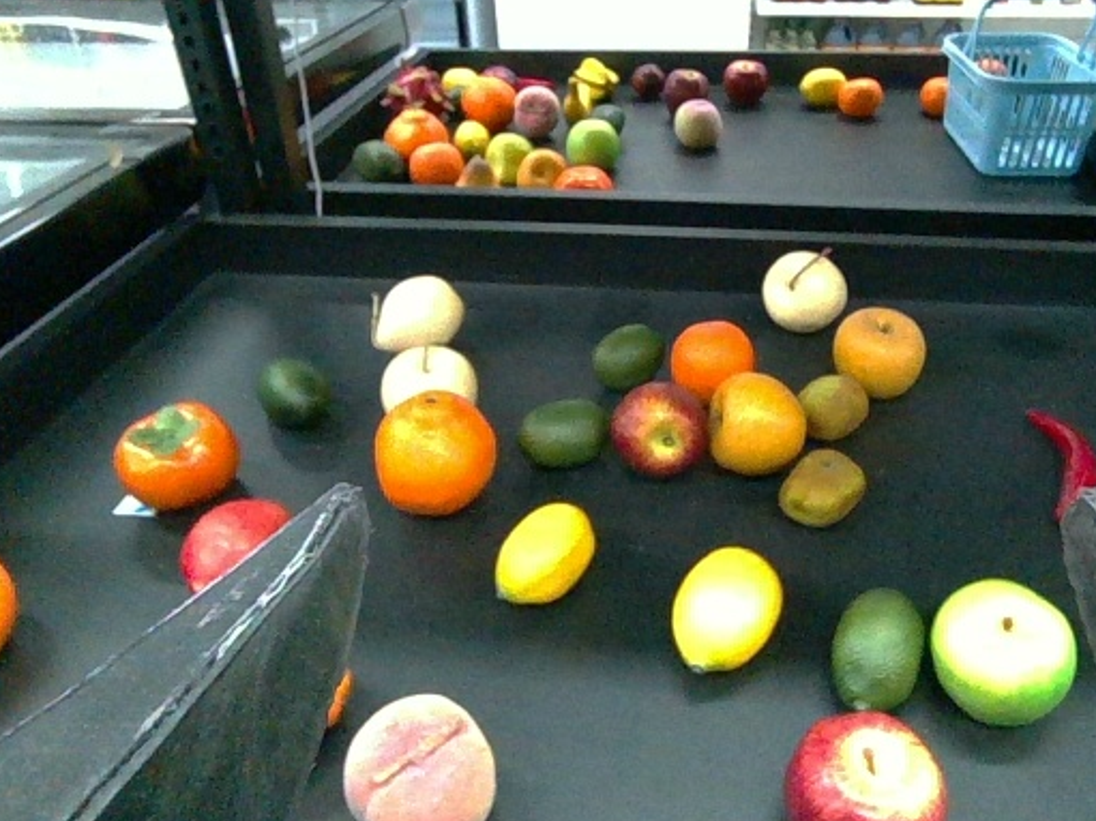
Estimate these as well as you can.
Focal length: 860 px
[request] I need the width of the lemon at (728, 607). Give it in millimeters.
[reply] My estimate is 85 mm.
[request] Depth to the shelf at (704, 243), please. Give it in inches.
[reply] Roughly 38.4 in from the viewpoint.
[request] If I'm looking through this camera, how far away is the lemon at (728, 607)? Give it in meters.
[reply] I'd say 0.539 m.
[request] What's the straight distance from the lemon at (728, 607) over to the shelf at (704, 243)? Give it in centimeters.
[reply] 51.5 cm
